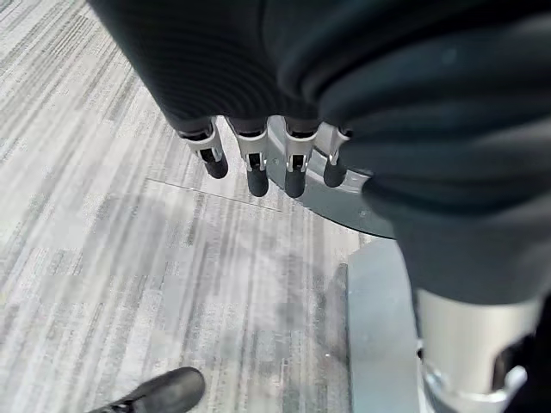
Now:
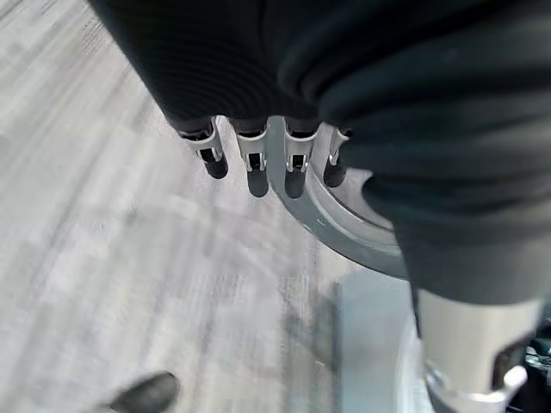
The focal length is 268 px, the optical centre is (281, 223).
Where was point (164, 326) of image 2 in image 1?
[145, 321]
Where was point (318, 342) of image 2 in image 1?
[325, 332]
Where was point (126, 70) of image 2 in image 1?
[105, 66]
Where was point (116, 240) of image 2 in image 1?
[92, 232]
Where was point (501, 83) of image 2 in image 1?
on the gripper
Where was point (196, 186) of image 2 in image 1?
[179, 171]
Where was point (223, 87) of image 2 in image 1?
on the gripper
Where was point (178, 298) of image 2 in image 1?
[160, 289]
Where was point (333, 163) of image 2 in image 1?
on the gripper
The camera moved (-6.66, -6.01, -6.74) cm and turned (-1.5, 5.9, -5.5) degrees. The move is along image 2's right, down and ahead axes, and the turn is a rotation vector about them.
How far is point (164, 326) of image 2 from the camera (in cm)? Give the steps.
Match in image 1: (145, 321)
Lens distortion: small
Corrected for the turn = (145, 321) rotated by (1.5, -5.9, 5.5) degrees = (101, 303)
Parallax in x = 101 - 164 = -63 px
Pixels from centre = 101 - 281 = -180 px
Depth = (focal length * move right - pixels from centre * move ahead) / parallax = (268 * (-6.66) - (-180) * (-6.74)) / (-63) = (-1784.88 - 1213.2) / (-63) = -2998.08 / (-63) = 47.6 cm
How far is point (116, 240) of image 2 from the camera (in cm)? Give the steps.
Match in image 1: (92, 232)
Lens distortion: small
Corrected for the turn = (92, 232) rotated by (1.5, -5.9, 5.5) degrees = (48, 204)
Parallax in x = 48 - 116 = -68 px
Pixels from centre = 48 - 281 = -233 px
Depth = (focal length * move right - pixels from centre * move ahead) / parallax = (268 * (-6.66) - (-233) * (-6.74)) / (-68) = (-1784.88 - 1570.42) / (-68) = -3355.3 / (-68) = 49.3 cm
